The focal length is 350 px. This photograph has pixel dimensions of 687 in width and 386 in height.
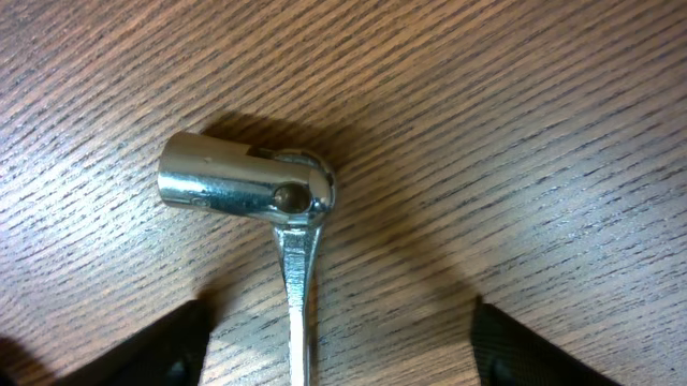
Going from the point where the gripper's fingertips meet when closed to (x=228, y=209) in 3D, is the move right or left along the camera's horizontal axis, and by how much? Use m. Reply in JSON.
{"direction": "left", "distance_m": 0.023}

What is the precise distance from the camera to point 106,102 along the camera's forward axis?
8.1cm

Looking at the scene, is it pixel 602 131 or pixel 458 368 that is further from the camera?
pixel 458 368

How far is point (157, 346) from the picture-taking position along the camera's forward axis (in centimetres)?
7.0

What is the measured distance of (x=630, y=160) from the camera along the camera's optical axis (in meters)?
0.084

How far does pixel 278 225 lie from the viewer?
0.245 ft

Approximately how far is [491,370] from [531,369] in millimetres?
19

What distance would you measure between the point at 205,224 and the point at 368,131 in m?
0.048

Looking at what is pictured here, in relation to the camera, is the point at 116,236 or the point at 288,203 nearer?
the point at 288,203

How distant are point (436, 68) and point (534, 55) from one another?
2.2 centimetres

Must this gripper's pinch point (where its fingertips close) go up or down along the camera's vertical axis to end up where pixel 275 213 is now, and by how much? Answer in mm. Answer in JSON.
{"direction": "up", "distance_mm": 30}

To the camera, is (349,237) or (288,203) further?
(349,237)

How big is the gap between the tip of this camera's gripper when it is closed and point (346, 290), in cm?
0.8

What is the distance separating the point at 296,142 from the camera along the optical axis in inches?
3.25

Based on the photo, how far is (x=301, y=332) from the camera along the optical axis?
88mm

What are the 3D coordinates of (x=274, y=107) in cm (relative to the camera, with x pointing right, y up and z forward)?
(-1.5, 1.9, 8.0)

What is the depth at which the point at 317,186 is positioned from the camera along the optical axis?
0.230 feet

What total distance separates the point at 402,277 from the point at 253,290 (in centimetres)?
4.1

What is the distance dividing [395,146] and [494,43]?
31mm

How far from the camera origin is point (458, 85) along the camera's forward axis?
0.079 metres

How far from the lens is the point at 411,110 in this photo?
80mm

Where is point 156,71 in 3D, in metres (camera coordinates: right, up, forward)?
(-0.042, 0.027, 0.078)

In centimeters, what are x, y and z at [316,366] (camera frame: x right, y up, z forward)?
(-0.7, -5.2, 10.3)

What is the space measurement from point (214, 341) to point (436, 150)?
8.2cm

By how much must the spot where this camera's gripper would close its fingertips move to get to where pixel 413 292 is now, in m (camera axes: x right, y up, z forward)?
(0.020, 0.007, 0.000)
